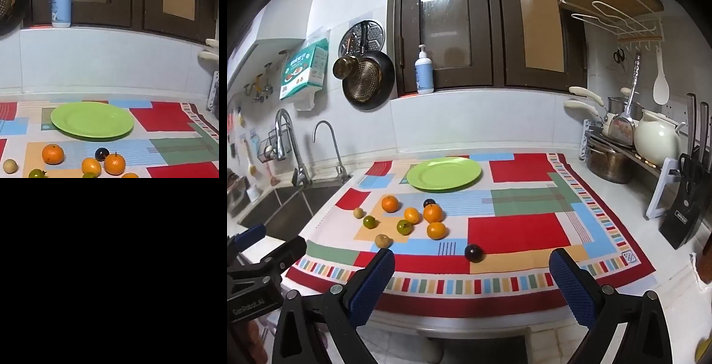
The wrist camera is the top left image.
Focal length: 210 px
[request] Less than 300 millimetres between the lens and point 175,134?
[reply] No.
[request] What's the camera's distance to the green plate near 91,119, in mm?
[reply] 564
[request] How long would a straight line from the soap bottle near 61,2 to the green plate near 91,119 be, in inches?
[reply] 14.1
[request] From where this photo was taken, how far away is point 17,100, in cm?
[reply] 61.0
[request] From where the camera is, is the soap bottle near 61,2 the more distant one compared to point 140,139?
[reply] Yes.
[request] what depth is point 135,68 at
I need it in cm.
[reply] 70.5
